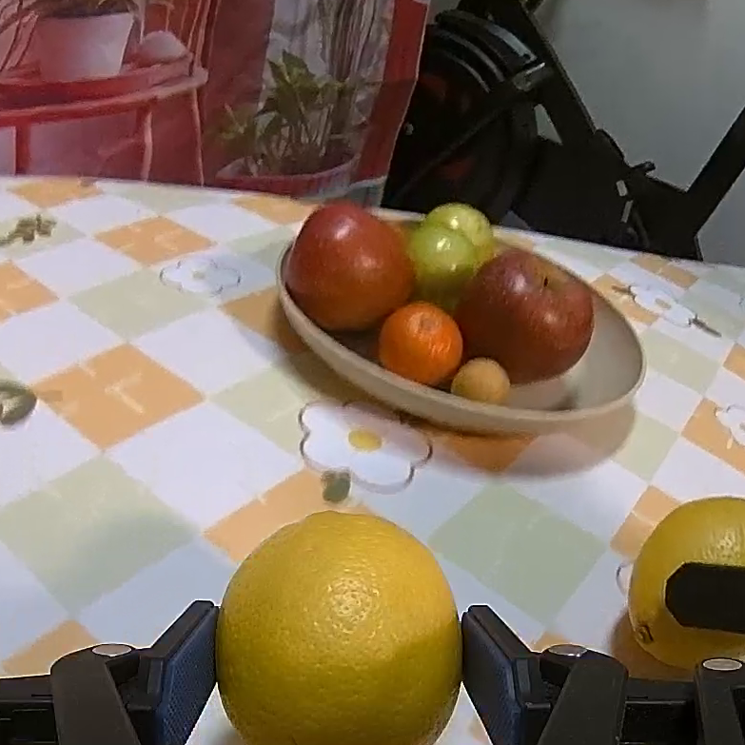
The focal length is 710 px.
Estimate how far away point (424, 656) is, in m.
0.131
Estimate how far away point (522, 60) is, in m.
1.170
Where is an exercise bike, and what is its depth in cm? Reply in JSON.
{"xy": [470, 144], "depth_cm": 131.6}
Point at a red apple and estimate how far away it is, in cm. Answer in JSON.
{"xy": [528, 315], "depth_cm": 30.3}
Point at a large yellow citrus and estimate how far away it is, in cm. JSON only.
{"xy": [338, 650], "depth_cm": 12.6}
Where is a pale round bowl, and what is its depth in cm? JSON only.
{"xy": [607, 376], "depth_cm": 35.1}
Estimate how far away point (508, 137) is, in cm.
126.4
